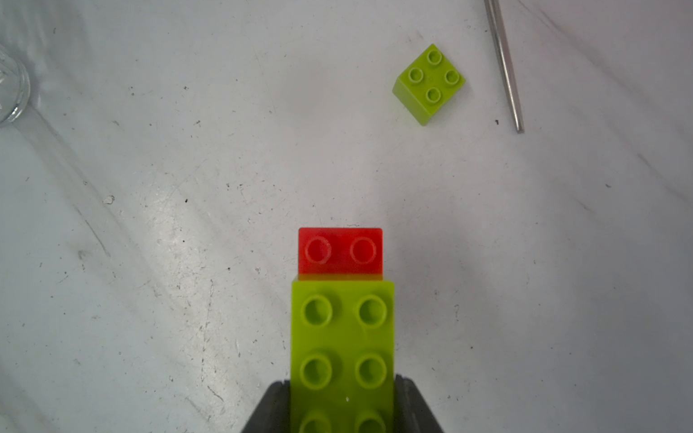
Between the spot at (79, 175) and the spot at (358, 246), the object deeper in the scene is the spot at (79, 175).
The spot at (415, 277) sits 20.7 cm from the camera.
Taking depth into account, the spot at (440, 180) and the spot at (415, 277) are 6.5 cm apart.
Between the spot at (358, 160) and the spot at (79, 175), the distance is 19.0 cm.
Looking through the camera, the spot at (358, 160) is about 21.0 cm away.
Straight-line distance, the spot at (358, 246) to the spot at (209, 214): 14.6 cm.
